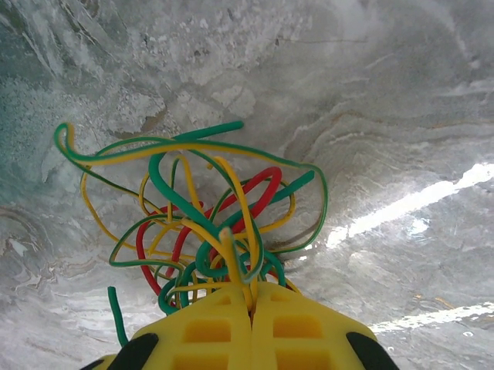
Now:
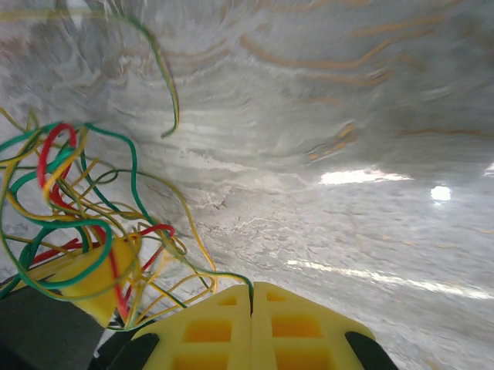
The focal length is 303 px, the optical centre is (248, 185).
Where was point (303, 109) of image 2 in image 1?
[137, 281]
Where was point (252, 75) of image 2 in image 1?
[110, 270]
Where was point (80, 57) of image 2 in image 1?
[27, 269]
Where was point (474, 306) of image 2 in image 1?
hidden
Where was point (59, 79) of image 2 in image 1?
[17, 282]
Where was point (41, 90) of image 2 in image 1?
[7, 290]
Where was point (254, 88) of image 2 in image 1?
[114, 275]
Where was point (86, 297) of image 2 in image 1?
out of view
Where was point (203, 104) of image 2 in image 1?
[97, 285]
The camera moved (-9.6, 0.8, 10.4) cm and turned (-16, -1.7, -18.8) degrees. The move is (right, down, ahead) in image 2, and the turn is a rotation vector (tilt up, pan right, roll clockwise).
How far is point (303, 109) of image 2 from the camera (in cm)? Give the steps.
Same point in image 1: (137, 281)
Lens distortion: small
Without the rotation = (137, 281) rotated by (16, 1.7, 18.8) degrees = (140, 157)
Parallax in x = 140 - 303 = -163 px
Pixels from centre = 140 - 248 = -108 px
Depth = (focal length × move right - pixels from centre × move ahead) / parallax = (303 × (-9.6) - (-108) × 10.4) / (-163) = (-2908.8 - (-1123.2)) / (-163) = -1785.6 / (-163) = 11.0 cm
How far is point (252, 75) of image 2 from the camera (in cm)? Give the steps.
Same point in image 1: (110, 270)
Lens distortion: small
Without the rotation = (110, 270) rotated by (16, 1.7, 18.8) degrees = (117, 139)
Parallax in x = 117 - 252 = -135 px
Pixels from centre = 117 - 248 = -131 px
Depth = (focal length × move right - pixels from centre × move ahead) / parallax = (303 × (-9.6) - (-131) × 10.4) / (-135) = (-2908.8 - (-1362.4)) / (-135) = -1546.4 / (-135) = 11.5 cm
